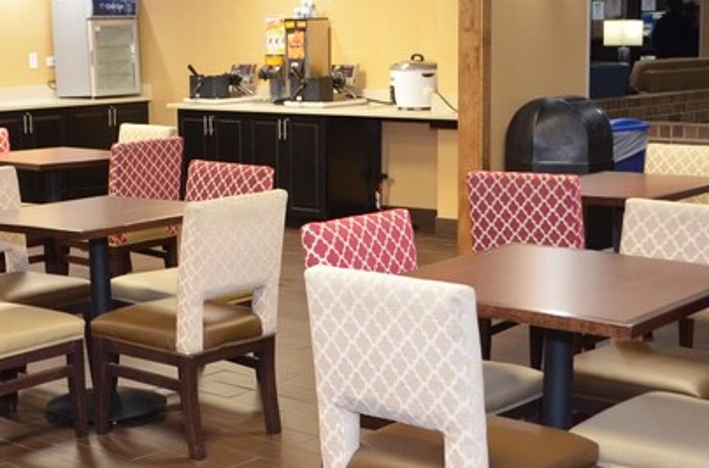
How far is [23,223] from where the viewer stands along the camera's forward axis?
529 cm

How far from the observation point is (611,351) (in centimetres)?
458

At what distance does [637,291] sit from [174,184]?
449cm

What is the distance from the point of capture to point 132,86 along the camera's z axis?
12143mm

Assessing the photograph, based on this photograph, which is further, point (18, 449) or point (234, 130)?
point (234, 130)

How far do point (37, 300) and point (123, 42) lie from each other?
22.1 ft

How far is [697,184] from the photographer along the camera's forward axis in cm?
644

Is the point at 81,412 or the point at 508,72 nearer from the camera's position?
the point at 81,412

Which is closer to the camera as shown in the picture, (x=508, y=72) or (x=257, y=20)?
(x=508, y=72)

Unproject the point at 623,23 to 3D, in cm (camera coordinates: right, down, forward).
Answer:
(310, -245, 1611)

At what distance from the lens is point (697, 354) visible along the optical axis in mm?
4525

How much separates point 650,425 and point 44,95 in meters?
9.33

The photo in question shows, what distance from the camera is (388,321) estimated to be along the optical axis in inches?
132

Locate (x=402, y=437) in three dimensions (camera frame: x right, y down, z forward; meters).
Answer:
(0.12, 0.54, 3.61)

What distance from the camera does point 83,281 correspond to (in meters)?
5.97

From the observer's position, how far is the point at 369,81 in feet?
35.4

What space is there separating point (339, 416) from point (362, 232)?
3.53 feet

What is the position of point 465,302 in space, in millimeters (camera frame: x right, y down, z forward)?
(258, 162, 3213)

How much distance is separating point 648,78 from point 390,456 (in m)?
10.1

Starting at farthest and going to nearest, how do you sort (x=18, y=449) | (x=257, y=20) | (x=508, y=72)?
(x=257, y=20) > (x=508, y=72) > (x=18, y=449)

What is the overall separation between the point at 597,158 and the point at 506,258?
4195 mm

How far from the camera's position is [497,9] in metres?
9.10

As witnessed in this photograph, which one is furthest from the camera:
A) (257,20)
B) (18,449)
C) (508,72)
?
(257,20)
